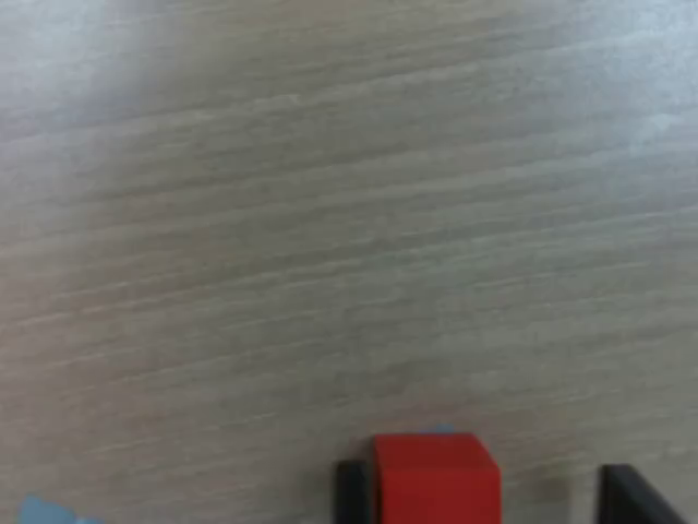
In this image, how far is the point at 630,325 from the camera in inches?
6.62

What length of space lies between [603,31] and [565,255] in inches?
2.18

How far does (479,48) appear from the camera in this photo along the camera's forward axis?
163 millimetres

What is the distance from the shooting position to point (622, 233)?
0.548 ft

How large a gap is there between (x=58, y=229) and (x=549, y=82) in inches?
4.86

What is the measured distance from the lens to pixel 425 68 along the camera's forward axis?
0.162 metres

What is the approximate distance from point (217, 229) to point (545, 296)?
3.26 inches

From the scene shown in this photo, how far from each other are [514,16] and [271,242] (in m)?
0.081

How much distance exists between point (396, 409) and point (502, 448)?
0.028m

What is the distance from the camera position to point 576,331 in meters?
0.168

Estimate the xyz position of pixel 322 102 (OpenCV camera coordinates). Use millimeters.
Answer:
(-6, -39, 161)

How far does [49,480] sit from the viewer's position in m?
0.162

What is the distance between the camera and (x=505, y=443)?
16.8 cm

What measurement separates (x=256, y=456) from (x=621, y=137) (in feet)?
0.392

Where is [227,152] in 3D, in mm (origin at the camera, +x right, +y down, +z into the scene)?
(-29, -27, 161)

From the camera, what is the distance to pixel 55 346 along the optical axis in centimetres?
16.1

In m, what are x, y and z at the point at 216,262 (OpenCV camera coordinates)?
(-0.032, 0.000, 0.162)

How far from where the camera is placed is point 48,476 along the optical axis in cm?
16.2
